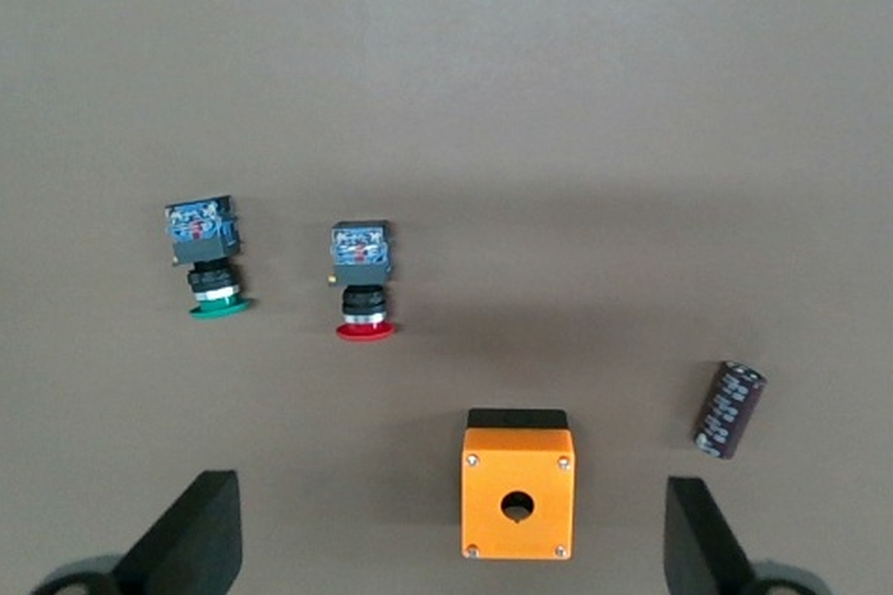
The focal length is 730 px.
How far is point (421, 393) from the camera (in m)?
0.521
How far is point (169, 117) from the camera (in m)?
0.480
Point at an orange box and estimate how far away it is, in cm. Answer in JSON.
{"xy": [516, 453], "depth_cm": 46.7}
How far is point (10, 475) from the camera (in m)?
0.534
